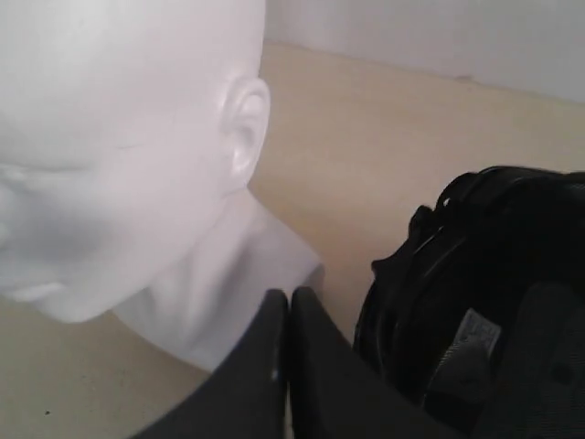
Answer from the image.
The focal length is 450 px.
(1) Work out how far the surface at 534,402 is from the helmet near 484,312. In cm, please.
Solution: 6.3 centimetres
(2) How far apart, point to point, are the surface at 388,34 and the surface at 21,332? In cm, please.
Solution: 55.7 centimetres
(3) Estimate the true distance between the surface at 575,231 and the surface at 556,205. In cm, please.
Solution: 2.5 centimetres
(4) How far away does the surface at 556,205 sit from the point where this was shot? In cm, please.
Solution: 29.0 centimetres
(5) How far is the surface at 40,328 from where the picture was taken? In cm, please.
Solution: 43.9 centimetres
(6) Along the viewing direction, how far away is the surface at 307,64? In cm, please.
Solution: 68.8 centimetres
